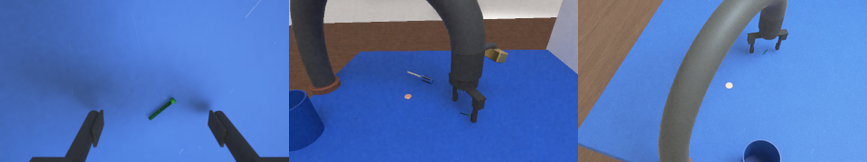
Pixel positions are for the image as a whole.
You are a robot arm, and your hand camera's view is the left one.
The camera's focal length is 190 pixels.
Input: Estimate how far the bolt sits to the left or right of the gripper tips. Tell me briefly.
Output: 6 mm right, approximately.
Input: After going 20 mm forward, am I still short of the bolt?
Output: No
